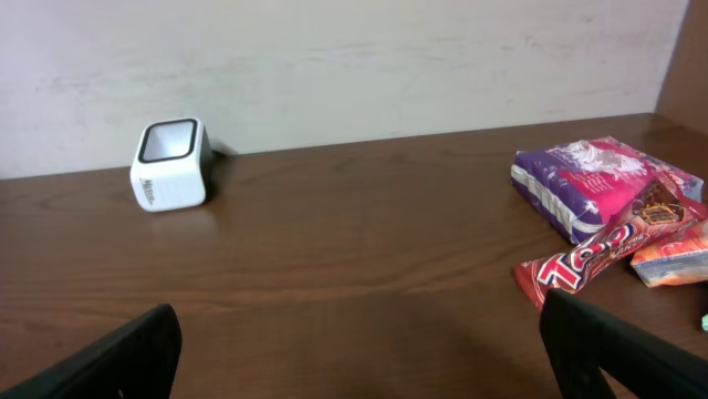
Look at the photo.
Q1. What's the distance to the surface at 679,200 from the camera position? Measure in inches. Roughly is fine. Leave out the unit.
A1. 12

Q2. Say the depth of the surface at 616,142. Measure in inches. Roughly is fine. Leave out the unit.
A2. 16

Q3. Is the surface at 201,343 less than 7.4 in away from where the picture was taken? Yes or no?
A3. No.

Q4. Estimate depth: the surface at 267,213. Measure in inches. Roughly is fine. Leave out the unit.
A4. 18

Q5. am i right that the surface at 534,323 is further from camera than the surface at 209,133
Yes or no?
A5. No.

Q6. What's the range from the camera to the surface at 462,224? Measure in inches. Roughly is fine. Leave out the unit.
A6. 16

